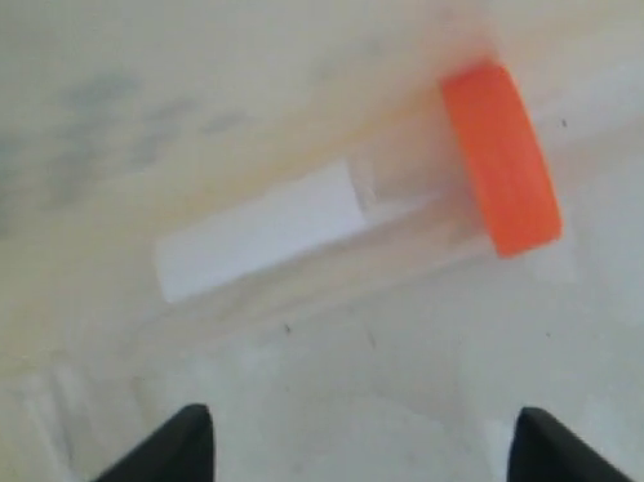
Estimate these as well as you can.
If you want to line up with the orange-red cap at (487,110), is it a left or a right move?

Right.

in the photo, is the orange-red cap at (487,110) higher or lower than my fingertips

In the photo, the orange-red cap at (487,110) appears higher than the fingertips.

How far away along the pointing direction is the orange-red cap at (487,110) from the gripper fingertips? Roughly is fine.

Approximately 1 centimetre.

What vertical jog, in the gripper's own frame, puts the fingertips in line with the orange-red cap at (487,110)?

Shift 6.1 cm up.

